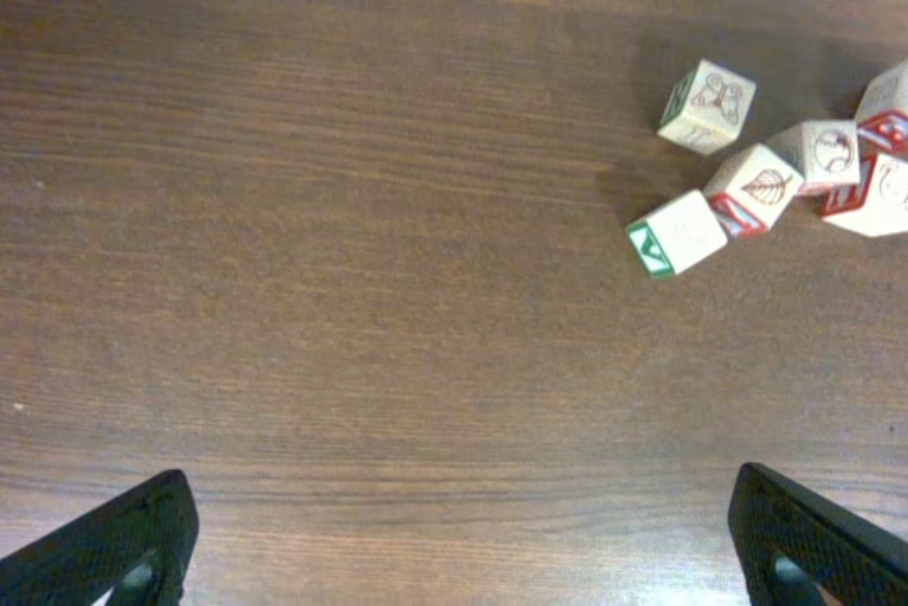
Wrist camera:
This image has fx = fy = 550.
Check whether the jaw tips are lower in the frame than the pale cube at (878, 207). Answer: Yep
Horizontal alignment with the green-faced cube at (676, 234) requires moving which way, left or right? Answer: Right
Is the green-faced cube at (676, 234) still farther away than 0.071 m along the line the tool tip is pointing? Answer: Yep
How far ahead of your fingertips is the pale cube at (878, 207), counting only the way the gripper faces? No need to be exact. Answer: 0.19 m
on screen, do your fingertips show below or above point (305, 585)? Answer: Above
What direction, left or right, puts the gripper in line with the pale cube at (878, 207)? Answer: Right
